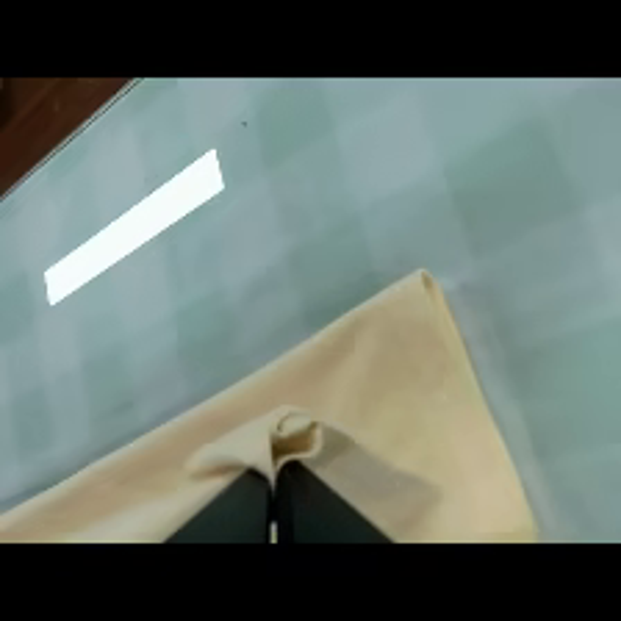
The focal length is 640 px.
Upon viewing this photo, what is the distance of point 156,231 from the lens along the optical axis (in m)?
0.347

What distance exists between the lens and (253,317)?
30.5 centimetres

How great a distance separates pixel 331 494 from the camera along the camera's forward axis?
16.1 centimetres

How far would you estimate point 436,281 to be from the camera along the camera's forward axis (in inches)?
9.90

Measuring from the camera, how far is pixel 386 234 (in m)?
0.267

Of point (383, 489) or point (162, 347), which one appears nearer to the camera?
point (383, 489)

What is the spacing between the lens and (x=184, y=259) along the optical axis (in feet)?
1.103

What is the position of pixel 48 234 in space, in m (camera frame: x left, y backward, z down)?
(0.143, -0.411, -0.072)

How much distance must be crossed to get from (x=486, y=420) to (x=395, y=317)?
2.01 inches

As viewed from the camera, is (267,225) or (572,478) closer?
(572,478)

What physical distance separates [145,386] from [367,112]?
179mm

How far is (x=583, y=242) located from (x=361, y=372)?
91 millimetres

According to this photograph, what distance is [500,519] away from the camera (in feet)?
0.734

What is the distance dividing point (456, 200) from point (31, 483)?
0.304 meters

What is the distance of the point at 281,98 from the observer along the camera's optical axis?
1.010 ft

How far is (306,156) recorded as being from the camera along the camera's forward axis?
0.967 feet

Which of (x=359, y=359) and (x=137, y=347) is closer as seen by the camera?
(x=359, y=359)

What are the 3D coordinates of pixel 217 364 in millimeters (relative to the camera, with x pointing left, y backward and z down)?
(26, -315, 9)

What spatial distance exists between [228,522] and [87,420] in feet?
0.820

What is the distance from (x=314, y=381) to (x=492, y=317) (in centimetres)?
7.3

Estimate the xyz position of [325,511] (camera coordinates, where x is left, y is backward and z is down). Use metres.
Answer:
(-0.013, -0.149, 0.039)
